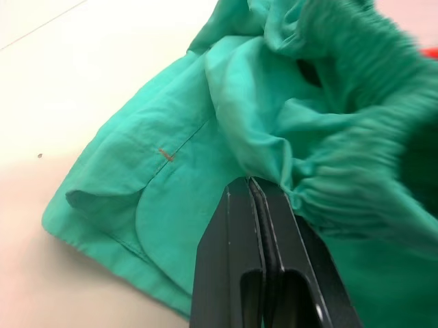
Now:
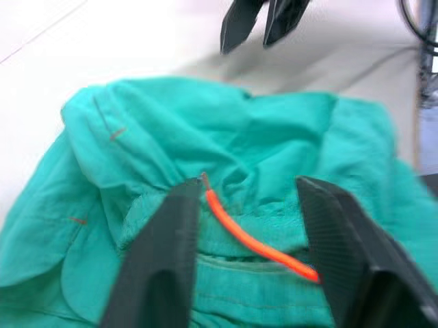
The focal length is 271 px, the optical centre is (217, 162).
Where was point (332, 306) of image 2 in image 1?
on the gripper
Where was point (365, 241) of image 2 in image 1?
on the gripper
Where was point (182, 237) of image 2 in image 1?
on the gripper
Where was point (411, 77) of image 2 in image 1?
out of view
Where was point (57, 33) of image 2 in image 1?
out of view
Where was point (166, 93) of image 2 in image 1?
hidden
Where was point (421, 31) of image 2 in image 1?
out of view
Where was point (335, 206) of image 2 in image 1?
on the gripper
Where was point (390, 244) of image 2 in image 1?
on the gripper
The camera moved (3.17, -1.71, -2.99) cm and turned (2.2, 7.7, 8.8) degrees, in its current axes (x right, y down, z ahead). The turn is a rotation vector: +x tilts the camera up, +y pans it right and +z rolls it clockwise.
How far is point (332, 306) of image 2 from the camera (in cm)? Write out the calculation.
Same point in image 1: it moves with the camera, so can't triangulate
Depth by eye ≈ 6.8 cm
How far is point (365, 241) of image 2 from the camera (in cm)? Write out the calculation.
Same point in image 1: it moves with the camera, so can't triangulate
Depth by eye ≈ 6.1 cm
